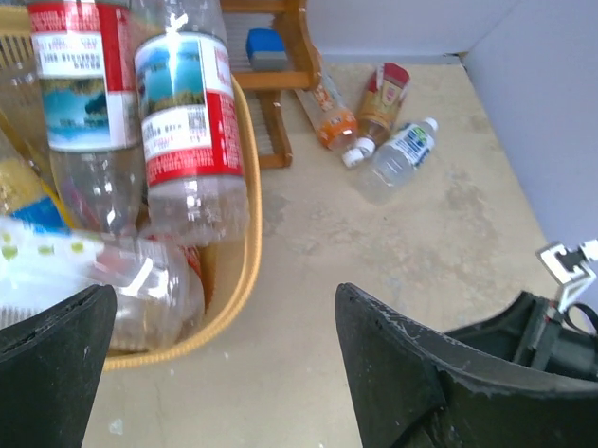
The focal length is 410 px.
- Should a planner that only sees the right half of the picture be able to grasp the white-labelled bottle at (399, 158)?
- yes
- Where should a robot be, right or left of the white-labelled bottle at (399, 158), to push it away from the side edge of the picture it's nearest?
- right
